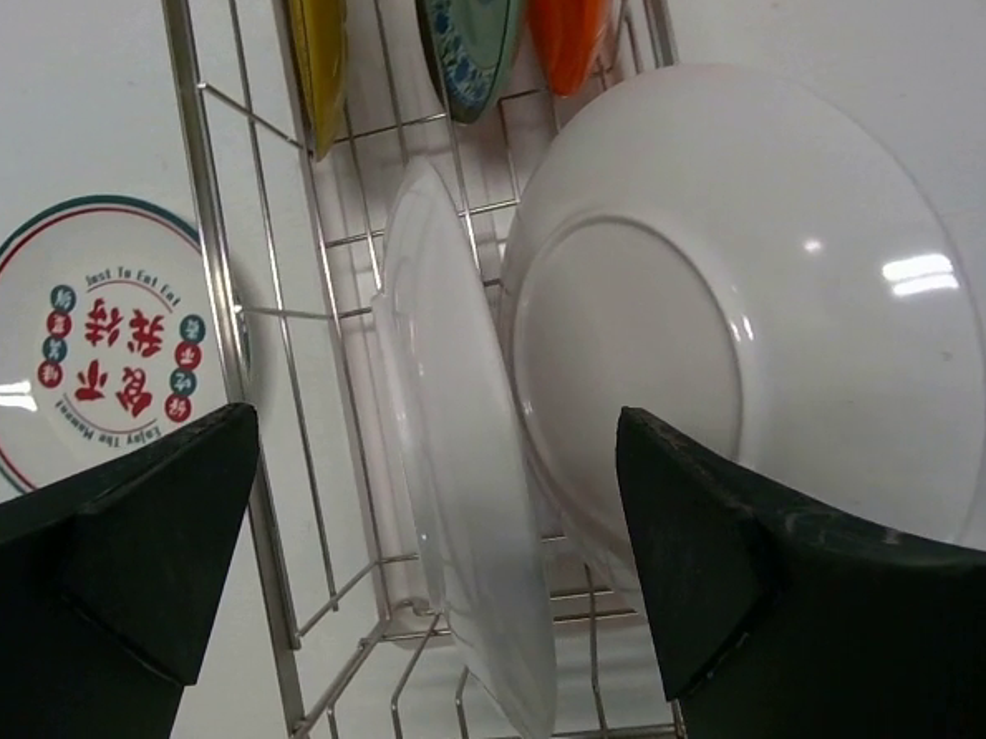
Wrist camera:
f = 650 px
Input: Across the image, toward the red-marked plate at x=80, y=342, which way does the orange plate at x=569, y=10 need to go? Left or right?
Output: left
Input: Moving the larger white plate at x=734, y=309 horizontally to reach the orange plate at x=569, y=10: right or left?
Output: left
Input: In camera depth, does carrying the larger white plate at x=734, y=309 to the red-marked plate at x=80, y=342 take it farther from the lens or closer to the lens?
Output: farther
